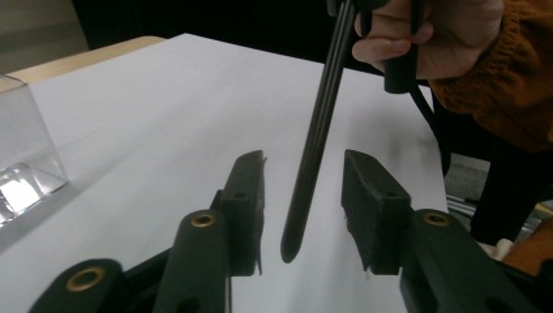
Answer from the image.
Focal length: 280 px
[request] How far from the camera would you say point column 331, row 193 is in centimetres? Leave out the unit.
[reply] 25.6
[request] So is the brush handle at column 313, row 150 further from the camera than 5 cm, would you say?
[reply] yes
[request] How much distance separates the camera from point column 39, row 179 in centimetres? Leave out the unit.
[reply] 20.4
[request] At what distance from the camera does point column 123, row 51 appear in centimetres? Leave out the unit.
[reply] 53.0
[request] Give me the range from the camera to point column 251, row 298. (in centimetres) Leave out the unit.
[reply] 17.2
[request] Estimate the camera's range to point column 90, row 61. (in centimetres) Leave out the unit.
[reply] 47.4
